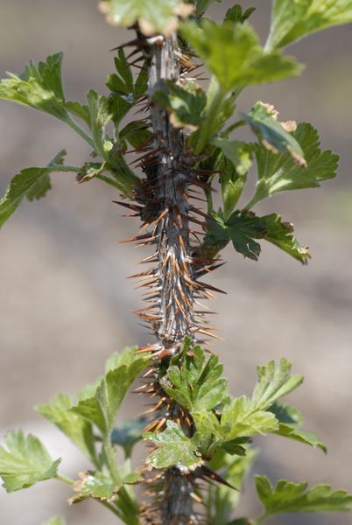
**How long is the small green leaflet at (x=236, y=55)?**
~2.5 centimeters.

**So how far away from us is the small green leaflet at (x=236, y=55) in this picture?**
~19.9 centimeters.

